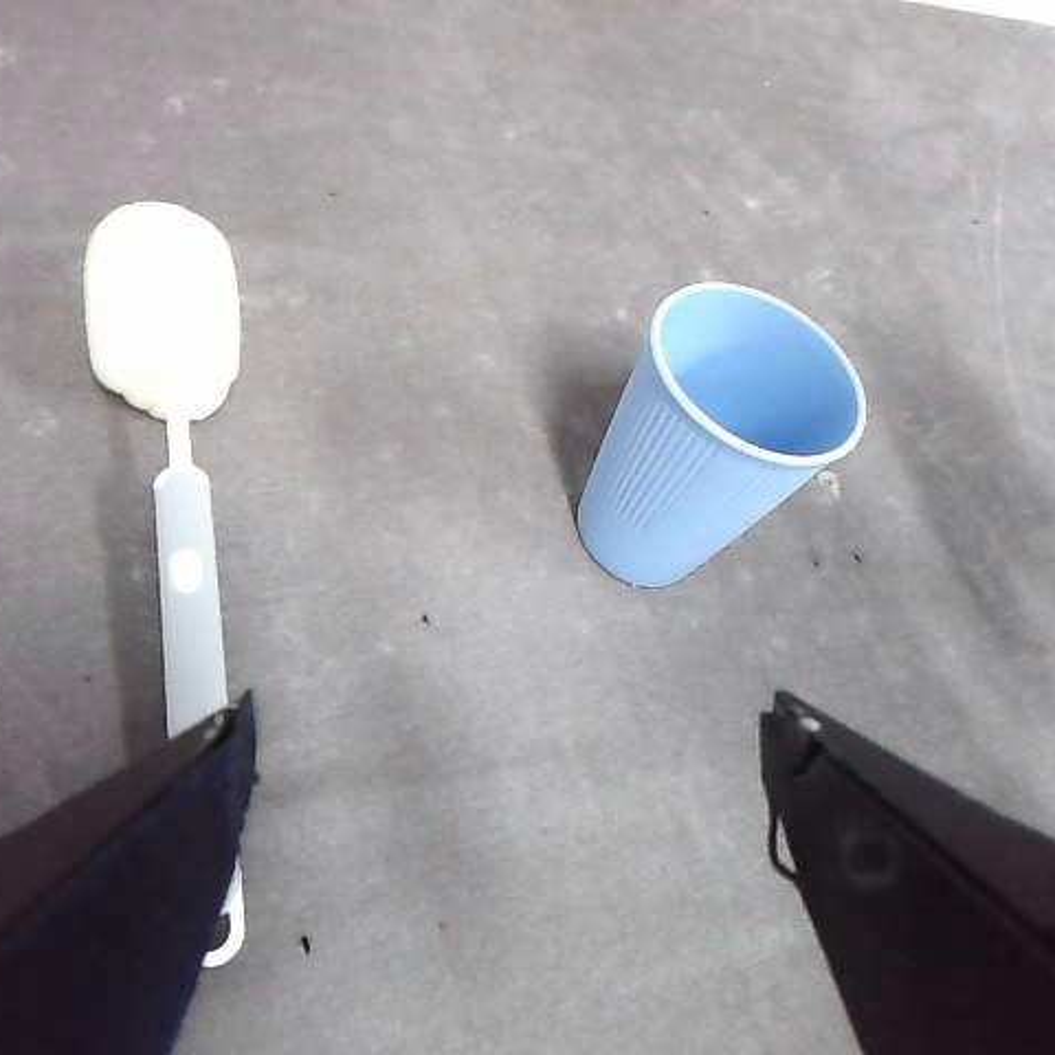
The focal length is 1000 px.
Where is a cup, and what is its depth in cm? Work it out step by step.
Position in the image: (741, 396)
Edges: (579, 511), (818, 328)
Size in pixels = √((818 − 579)² + (511 − 328)²) = 301 px
Real size ≈ 11.7 cm
Depth = focal length × real size ÷ size in pixels = 1000 × 11.7 ÷ 301 = 38.9 cm
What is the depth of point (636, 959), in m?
0.332
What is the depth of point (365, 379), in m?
0.437
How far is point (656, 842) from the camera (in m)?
0.357
